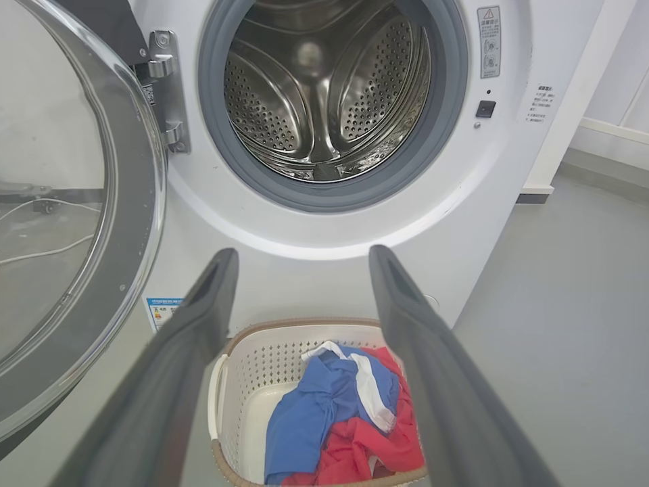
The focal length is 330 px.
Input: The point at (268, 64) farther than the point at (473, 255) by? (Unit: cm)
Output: roughly 12.7 centimeters
